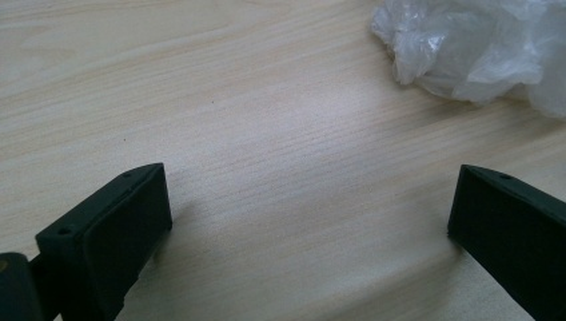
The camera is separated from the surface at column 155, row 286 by 3.5 in.
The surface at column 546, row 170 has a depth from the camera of 4.2 in.
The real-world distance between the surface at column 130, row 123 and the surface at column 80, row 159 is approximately 0.9 in.
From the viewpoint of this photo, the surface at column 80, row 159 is 4.3 in away.
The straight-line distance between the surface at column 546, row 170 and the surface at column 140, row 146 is 6.0 in.
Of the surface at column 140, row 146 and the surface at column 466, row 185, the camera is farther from the surface at column 140, row 146.
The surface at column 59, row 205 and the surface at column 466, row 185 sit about 5.2 in from each other.
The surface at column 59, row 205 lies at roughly 4.0 in from the camera.
